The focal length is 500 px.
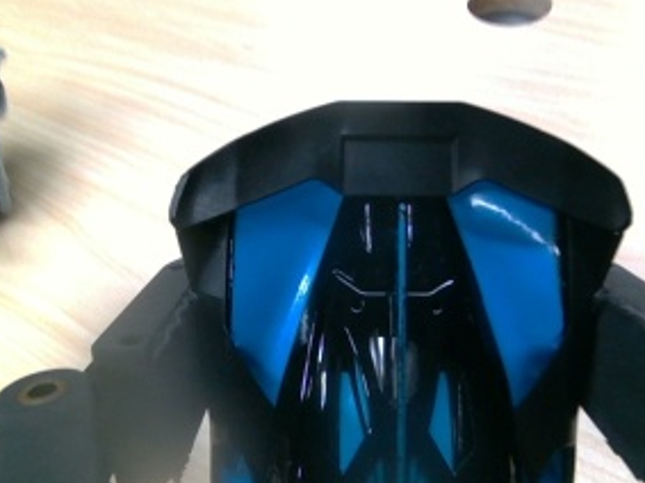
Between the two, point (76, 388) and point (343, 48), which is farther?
point (343, 48)

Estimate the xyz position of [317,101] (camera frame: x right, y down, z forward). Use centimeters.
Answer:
(-0.2, -7.6, 27.0)

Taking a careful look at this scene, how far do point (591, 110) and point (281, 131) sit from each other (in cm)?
21.7

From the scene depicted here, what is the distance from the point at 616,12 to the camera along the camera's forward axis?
27.9 cm

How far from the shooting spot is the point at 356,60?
0.287m

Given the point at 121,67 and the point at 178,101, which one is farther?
the point at 121,67

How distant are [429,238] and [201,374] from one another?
0.140 ft

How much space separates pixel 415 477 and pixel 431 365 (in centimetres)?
1.8

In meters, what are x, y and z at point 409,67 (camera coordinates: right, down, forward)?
(0.048, -0.097, 0.276)

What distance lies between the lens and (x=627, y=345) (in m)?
0.071

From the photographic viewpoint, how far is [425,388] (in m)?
0.077

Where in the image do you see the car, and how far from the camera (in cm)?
(399, 322), 7.7 cm

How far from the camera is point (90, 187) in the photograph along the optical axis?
25.5 cm

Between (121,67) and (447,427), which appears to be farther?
(121,67)

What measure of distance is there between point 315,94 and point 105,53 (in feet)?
0.510

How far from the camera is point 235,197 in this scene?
75mm

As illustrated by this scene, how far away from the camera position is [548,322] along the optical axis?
0.245 ft

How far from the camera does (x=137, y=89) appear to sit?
300mm
